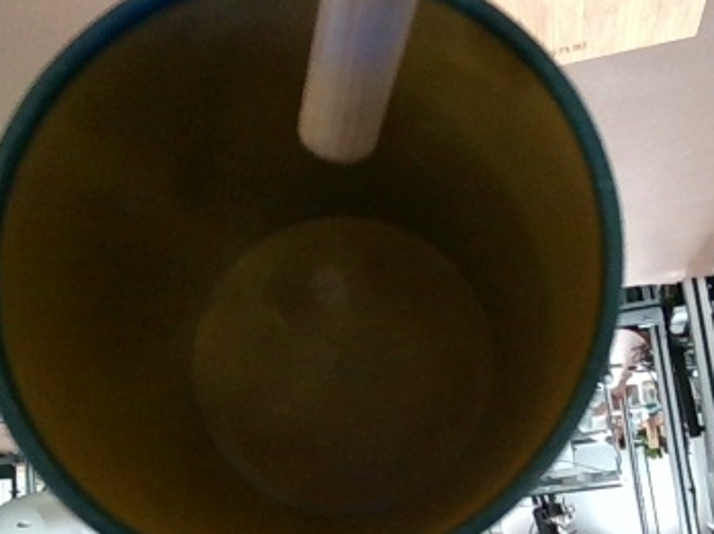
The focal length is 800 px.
What is the direct line distance between point 389,383 and point 504,166 in meters?
0.060

Please give distance of point 146,344 from point 653,275. (Unit: meters)
1.543

Find the distance between point 537,211 and point 95,3. (Unit: meters)
0.474

Point 537,211 is how far from the camera in meters?
0.126

Camera distance of point 389,383 in meters?
0.169

Is point 209,451 further away from the camera than point 653,275? Reply YES or NO.
NO

